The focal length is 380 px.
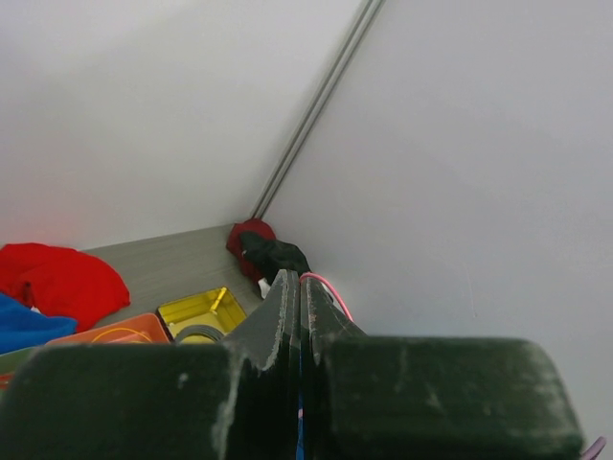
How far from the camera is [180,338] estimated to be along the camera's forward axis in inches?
29.49

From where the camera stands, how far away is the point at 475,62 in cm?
70.2

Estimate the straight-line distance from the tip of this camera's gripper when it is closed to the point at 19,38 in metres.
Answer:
0.552

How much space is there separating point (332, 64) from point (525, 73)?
412 millimetres

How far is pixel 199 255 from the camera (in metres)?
0.951

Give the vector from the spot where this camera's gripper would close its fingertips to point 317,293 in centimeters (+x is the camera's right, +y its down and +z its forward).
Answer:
(0.6, 0.0, -3.7)

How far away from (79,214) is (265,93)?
1.483ft

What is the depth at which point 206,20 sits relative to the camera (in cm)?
61.1

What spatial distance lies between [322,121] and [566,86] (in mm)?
511

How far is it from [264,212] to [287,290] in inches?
39.98

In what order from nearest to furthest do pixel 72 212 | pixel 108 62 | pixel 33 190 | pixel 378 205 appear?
pixel 108 62
pixel 33 190
pixel 72 212
pixel 378 205

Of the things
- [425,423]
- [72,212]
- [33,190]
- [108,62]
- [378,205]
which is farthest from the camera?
[378,205]

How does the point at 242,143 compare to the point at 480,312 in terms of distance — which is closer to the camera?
the point at 480,312

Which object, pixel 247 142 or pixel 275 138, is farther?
pixel 275 138

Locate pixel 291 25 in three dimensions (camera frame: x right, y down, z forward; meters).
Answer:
(-0.031, -0.403, 0.728)

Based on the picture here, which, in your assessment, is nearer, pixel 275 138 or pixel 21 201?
pixel 21 201

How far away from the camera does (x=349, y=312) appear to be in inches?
38.37

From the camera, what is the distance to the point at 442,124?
0.757 m

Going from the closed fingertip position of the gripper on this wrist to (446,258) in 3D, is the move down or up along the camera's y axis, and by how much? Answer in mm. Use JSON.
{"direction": "down", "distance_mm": 37}

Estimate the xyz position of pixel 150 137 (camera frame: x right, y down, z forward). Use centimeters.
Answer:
(-29.6, -17.9, 70.8)

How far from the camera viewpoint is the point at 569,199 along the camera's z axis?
0.639 meters

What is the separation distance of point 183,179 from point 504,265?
0.694 m

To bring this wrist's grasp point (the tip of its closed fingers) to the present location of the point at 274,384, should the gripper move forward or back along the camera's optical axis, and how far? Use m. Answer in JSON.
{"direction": "back", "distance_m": 0.100}

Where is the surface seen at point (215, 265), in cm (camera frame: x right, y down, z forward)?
(-23.2, 8.6, 95.4)

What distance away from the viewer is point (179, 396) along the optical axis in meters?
0.031

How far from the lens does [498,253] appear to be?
28.50 inches

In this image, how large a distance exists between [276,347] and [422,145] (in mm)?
785
